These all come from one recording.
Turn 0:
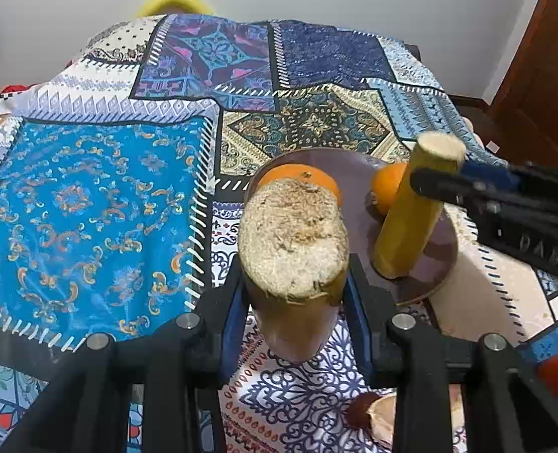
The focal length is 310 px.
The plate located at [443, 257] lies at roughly 24 centimetres from the camera.
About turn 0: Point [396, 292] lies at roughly 21 centimetres from the camera.
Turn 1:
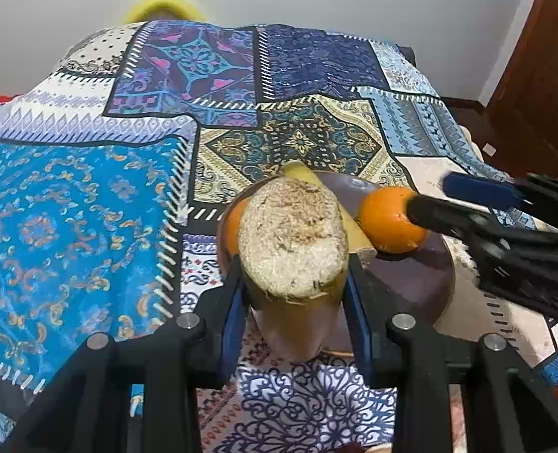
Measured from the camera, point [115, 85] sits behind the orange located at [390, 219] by 9 centimetres.
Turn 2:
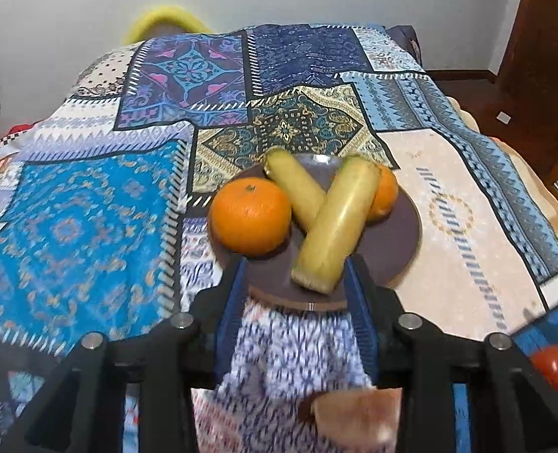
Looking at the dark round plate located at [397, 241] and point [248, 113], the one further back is point [248, 113].
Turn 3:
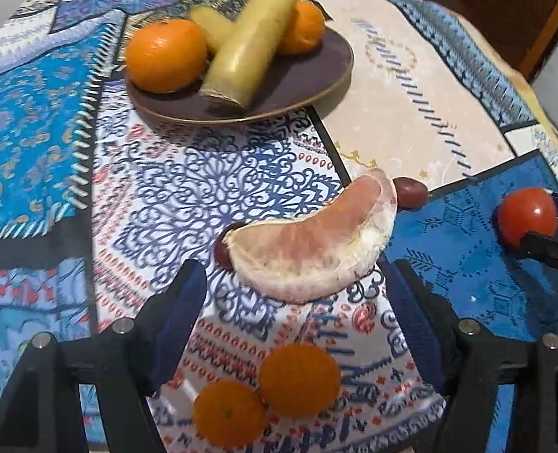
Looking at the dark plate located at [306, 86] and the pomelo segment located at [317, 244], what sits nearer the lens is the pomelo segment.
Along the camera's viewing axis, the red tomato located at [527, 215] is 16 centimetres out.
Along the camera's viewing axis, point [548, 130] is 23 centimetres out.
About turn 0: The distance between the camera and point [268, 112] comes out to 38 centimetres.
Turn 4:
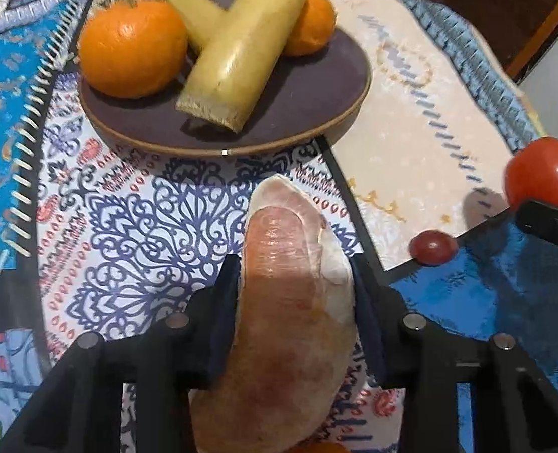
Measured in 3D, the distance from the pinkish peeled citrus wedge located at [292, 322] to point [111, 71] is 15 centimetres.
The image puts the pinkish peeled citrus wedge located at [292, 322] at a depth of 10 centimetres.
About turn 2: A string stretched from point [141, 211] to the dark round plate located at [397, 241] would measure 25 centimetres.
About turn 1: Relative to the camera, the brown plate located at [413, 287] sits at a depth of 23 centimetres.
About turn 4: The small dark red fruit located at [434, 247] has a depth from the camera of 15 centimetres.
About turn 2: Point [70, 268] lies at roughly 24 centimetres from the camera.
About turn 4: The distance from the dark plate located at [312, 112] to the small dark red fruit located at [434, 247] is 10 centimetres.
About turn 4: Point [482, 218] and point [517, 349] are 14 centimetres apart.
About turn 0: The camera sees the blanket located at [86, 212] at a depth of 22 centimetres.
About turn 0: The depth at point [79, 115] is 30 centimetres.
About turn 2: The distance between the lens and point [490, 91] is 160 centimetres.
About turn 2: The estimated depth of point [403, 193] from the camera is 30 centimetres.
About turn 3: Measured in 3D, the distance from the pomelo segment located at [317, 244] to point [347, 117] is 11 centimetres.
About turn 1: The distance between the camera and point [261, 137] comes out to 35 centimetres.
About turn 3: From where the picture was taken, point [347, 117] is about 22 centimetres away.
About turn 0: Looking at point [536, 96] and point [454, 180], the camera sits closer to point [454, 180].
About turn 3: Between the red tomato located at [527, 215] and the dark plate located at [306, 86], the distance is 19 centimetres.
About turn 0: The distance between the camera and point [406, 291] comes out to 21 centimetres.
